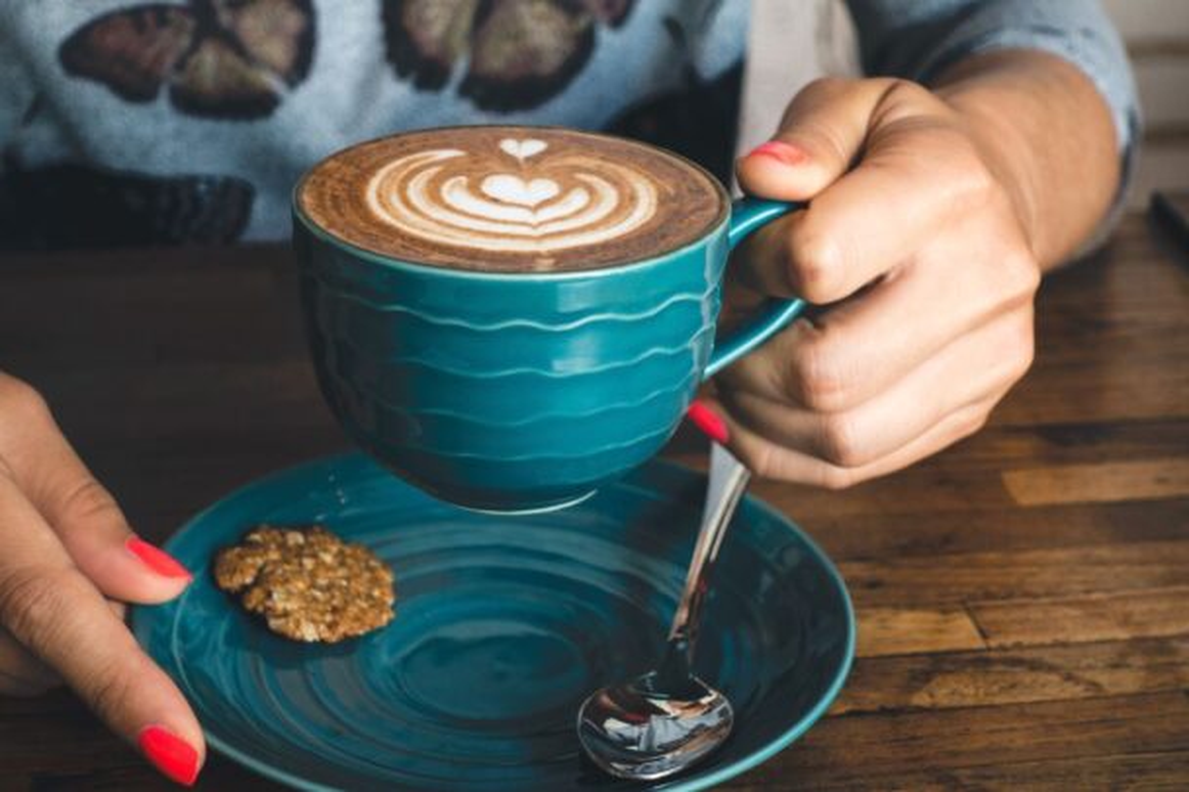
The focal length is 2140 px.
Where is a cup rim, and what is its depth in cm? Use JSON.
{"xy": [489, 272], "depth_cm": 46.7}
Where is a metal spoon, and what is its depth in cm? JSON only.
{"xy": [669, 693], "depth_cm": 52.5}
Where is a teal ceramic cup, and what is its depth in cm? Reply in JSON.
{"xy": [521, 362], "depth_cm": 47.7}
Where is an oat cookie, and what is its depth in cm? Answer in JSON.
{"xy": [308, 583], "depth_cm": 55.4}
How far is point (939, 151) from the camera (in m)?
0.590
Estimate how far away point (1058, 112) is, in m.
0.733
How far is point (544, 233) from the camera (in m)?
0.494
